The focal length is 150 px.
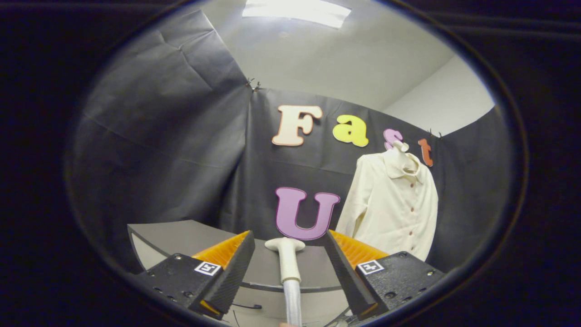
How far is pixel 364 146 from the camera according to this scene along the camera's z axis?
33.58 inches

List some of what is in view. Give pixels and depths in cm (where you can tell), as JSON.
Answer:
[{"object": "pale hose", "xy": [293, 302]}, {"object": "thin dark cable", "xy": [253, 307]}, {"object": "cream long-sleeved shirt", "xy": [390, 209], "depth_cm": 36.4}, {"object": "grey table", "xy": [181, 236], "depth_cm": 25.4}]

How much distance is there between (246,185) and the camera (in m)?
0.711

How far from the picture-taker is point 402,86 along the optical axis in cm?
164.8

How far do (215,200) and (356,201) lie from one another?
54.0 cm

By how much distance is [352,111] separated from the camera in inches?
37.51

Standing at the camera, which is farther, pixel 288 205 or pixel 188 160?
pixel 288 205

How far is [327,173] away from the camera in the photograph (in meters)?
0.775

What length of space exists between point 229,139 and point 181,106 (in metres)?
0.311

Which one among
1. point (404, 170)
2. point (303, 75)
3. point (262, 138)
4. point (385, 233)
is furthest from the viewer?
point (303, 75)

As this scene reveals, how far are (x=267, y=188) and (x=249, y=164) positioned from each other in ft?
0.553

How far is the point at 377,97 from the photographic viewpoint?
2.139m

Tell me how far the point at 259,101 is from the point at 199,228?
0.906 metres

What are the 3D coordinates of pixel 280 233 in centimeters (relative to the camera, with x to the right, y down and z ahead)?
(-6.8, 37.3, 68.8)

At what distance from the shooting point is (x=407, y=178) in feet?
1.349

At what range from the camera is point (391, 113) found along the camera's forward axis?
2214 mm

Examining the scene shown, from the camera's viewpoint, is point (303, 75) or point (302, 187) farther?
point (303, 75)

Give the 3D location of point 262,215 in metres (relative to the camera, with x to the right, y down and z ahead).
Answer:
(-0.157, 0.264, 0.707)
